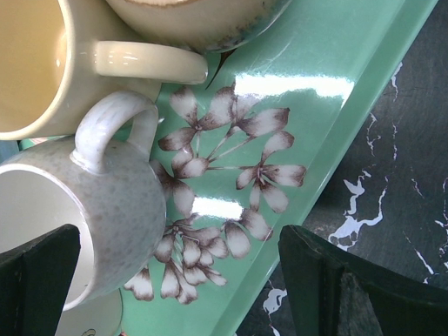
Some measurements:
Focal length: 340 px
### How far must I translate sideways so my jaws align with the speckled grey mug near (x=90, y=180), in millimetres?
Left by 42 mm

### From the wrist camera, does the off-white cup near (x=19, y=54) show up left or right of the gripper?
Left

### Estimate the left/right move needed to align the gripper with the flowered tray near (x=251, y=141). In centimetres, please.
Right by 4.4 cm

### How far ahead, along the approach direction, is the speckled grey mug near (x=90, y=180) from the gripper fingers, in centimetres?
Approximately 2.6 cm

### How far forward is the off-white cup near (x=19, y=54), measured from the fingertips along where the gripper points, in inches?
Approximately 4.2 in

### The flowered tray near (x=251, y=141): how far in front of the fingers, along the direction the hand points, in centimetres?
Approximately 7.8 cm

